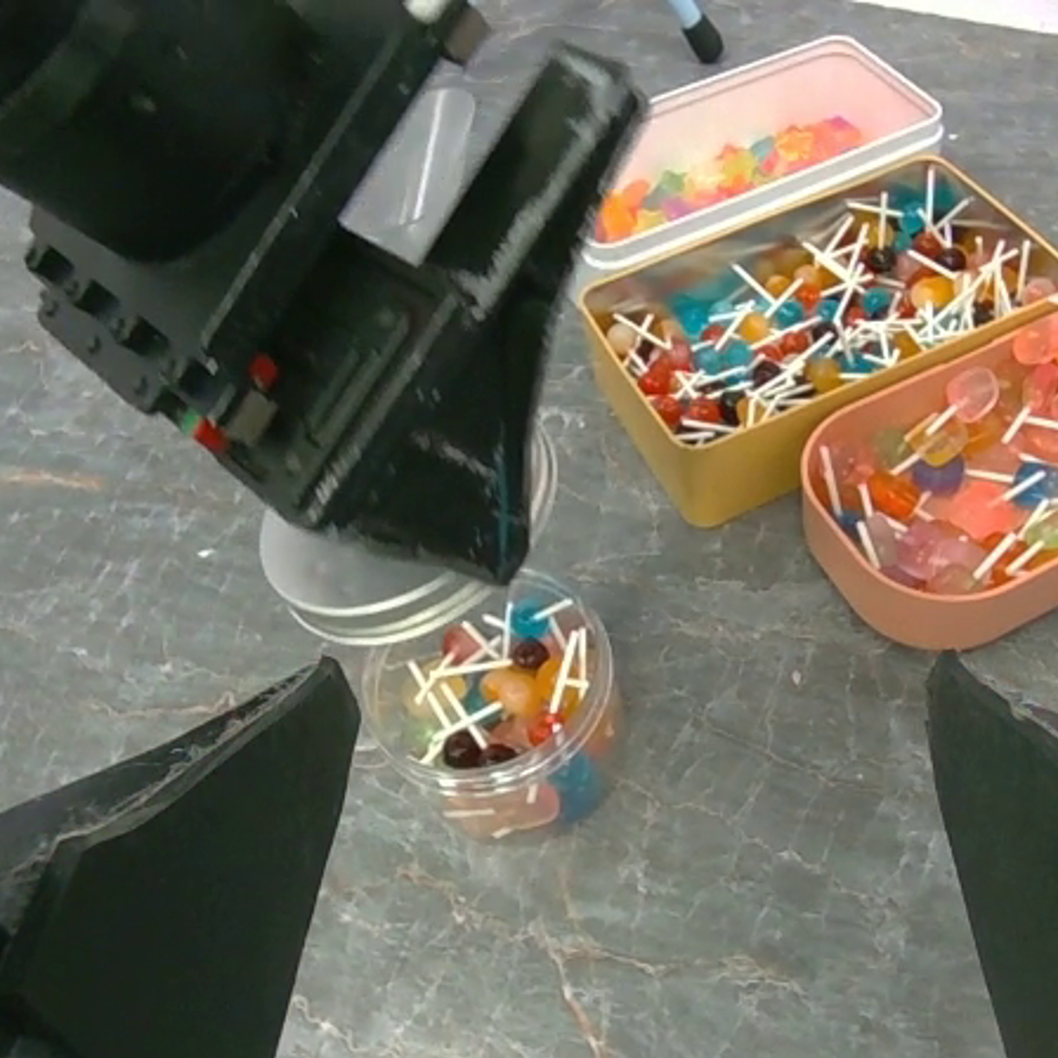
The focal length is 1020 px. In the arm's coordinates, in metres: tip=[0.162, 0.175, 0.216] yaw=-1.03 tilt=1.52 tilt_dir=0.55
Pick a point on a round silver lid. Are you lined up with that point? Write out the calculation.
Round silver lid: at (369, 601)
Going straight down, the gripper lands at: (727, 1018)
Offset right in the image ≈ -0.078 m
Offset up in the image ≈ 0.070 m
Image right, in the arm's axes = (cos(yaw), sin(yaw)) = (cos(-1.03), sin(-1.03)) = (0.515, -0.857)
Image up, in the arm's axes = (-sin(yaw), cos(yaw)) = (0.857, 0.515)
Move = offset right · image right + offset up · image up = -0.078 · (0.515, -0.857) + 0.070 · (0.857, 0.515) = (0.020, 0.103) m
Goal = tip + move = (0.162, 0.175) + (0.020, 0.103) = (0.182, 0.278) m
Distance to move = √(0.020² + 0.103²) = 0.105 m
Lined up (within 0.02 m)? 0.105 ≥ 0.02, so no
